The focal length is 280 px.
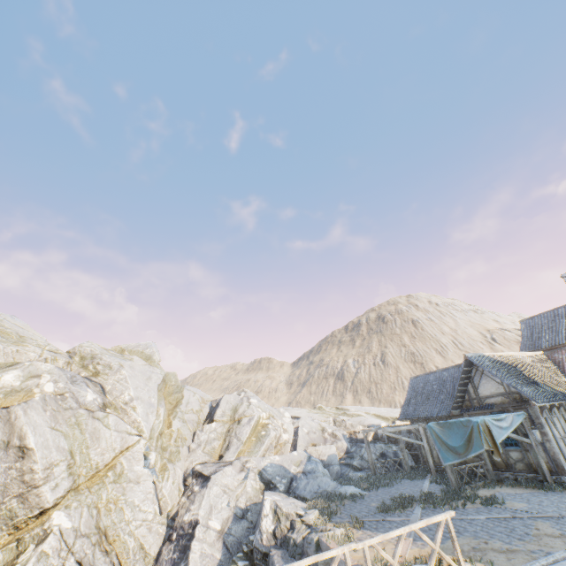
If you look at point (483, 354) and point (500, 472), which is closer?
point (500, 472)

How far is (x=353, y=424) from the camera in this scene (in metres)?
28.4

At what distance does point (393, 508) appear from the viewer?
12461mm

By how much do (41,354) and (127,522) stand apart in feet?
39.5

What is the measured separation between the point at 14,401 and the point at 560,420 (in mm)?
28328

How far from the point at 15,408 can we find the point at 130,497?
7.60 metres

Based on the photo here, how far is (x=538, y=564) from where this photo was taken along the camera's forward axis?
6.94m

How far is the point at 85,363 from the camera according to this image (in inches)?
838

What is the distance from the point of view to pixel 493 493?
43.1 ft

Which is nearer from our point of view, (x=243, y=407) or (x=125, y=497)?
(x=125, y=497)

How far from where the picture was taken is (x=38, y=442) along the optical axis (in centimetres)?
1407

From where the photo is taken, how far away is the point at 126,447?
17.0 meters

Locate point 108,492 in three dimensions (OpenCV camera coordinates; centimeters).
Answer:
(-929, 1112, 1505)

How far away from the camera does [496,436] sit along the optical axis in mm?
12742

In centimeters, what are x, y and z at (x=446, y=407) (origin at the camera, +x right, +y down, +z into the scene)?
(1079, 822, 1872)

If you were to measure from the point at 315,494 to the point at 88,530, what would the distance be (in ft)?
36.7

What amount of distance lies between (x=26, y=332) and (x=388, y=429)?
1071 inches

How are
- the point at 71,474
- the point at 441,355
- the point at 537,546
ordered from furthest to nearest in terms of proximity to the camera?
the point at 441,355 > the point at 71,474 > the point at 537,546

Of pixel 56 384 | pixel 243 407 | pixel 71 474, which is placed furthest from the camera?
pixel 243 407

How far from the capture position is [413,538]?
9477mm

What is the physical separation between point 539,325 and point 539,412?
531 inches

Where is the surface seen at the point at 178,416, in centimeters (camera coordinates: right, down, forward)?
(-823, 1053, 2223)

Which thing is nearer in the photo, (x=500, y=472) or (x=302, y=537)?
(x=302, y=537)
